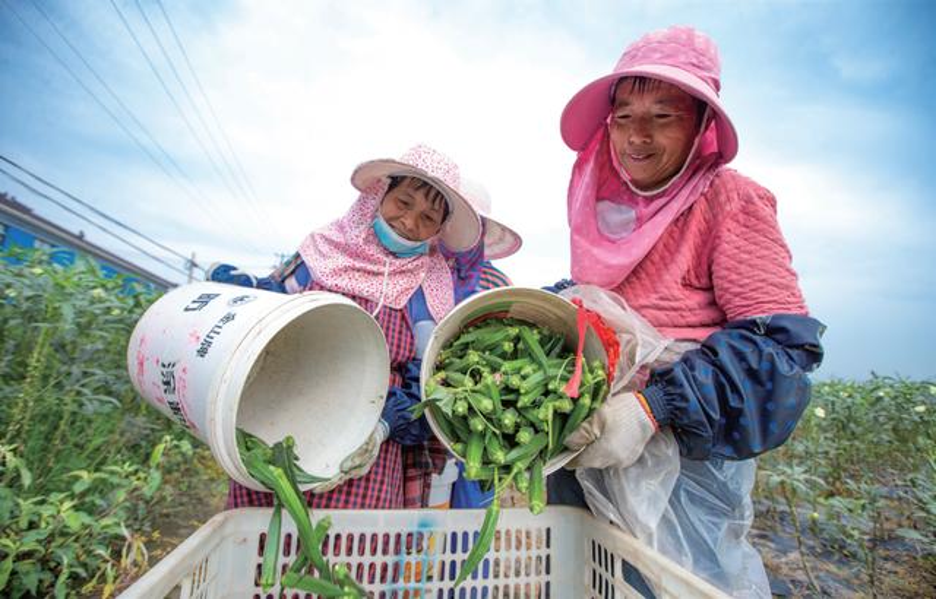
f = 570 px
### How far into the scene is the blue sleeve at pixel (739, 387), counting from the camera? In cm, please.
76.9 cm

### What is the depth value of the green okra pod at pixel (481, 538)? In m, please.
0.741 m

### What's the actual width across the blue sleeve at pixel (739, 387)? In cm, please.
17.7 cm

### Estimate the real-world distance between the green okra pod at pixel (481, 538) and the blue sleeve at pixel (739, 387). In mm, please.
399 mm

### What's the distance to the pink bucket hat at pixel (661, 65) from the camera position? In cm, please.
91.7 cm

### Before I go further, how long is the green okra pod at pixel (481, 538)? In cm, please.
15.2 cm

